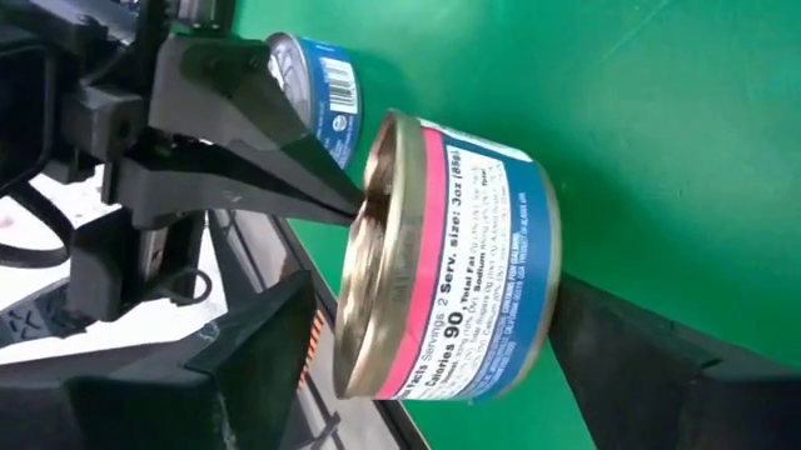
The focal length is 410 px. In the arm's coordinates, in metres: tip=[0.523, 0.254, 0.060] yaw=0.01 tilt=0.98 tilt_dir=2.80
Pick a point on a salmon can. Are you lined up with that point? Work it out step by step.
Salmon can: at (454, 251)
Going straight down, the gripper lands at: (436, 290)
Error right in the image ≈ 0.014 m
Error up in the image ≈ 0.013 m
Image right, in the arm's axes = (cos(yaw), sin(yaw)) = (cos(0.01), sin(0.01)) = (1.000, 0.010)
Image up, in the arm's axes = (-sin(yaw), cos(yaw)) = (-0.010, 1.000)
Move = error right · image right + error up · image up = 0.014 · (1.000, 0.010) + 0.013 · (-0.010, 1.000) = (0.014, 0.013) m
Goal = tip + move = (0.523, 0.254) + (0.014, 0.013) = (0.537, 0.267) m
Distance to move = √(0.014² + 0.013²) = 0.019 m
Lined up (within 0.02 m)? 0.019 < 0.02, so yes
